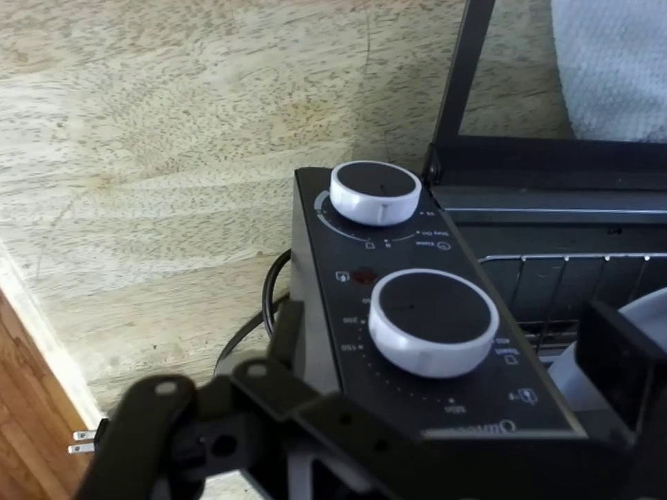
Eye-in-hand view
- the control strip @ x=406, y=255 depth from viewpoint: 217 mm
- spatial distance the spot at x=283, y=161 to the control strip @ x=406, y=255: 112 mm
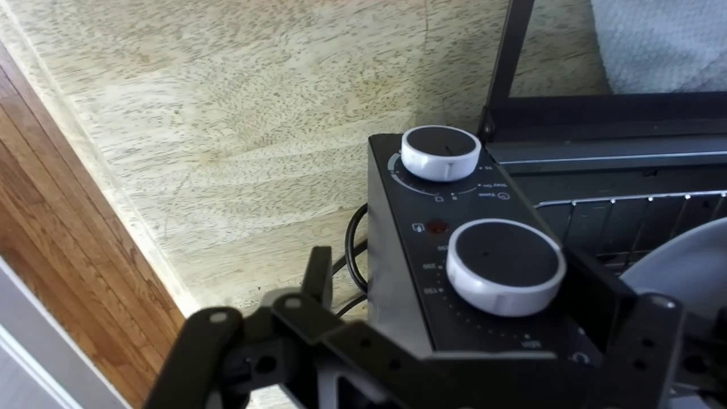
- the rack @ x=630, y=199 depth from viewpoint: 239 mm
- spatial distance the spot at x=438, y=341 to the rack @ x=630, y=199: 167 mm
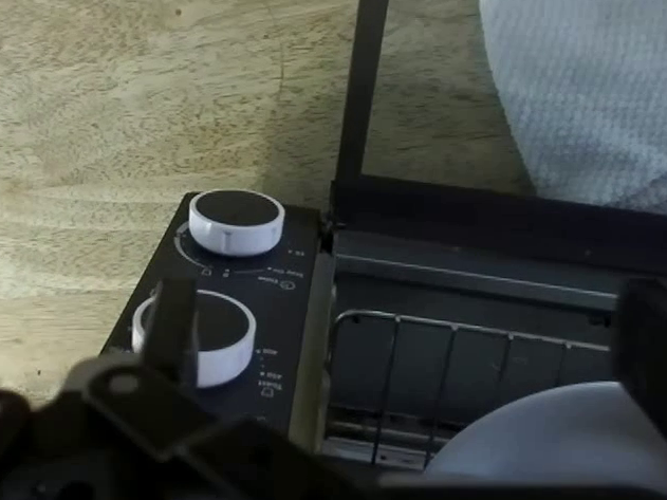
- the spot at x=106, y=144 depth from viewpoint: 401 mm
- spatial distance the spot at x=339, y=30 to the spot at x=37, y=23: 154 mm
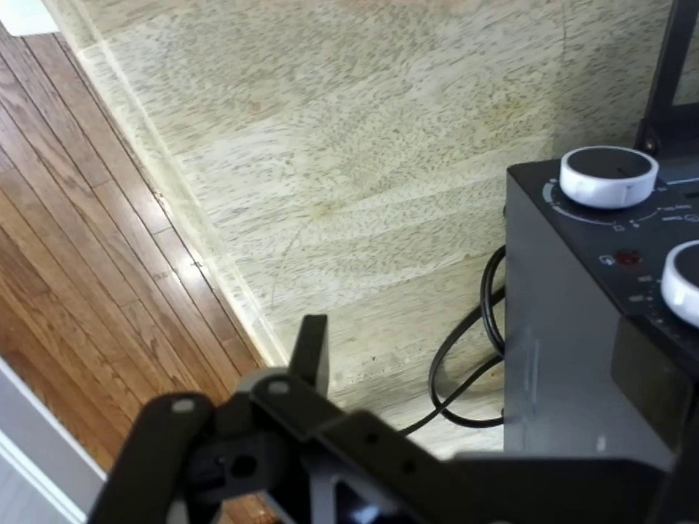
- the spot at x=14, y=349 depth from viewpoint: 1335 mm
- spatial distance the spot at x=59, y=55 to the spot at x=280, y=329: 971 mm
